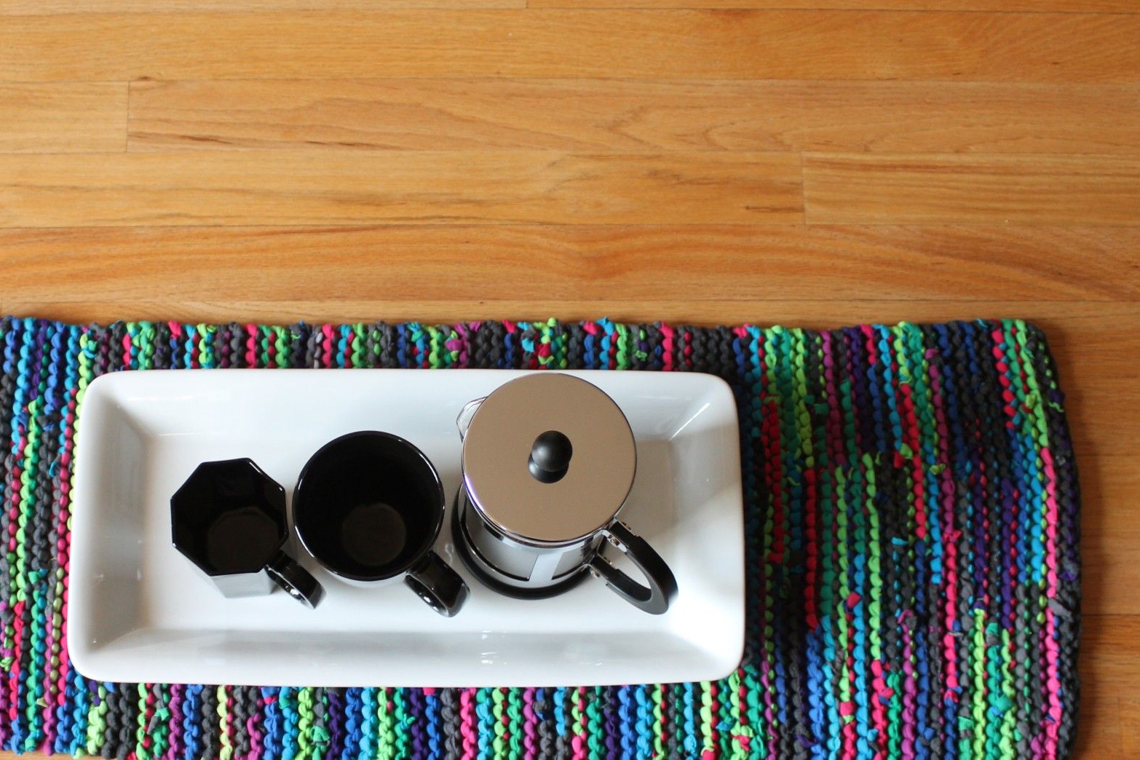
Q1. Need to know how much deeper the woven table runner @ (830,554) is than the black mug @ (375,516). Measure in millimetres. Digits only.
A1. 118

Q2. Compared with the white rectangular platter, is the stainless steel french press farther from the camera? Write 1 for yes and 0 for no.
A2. 0

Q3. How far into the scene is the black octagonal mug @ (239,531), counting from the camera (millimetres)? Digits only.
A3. 710

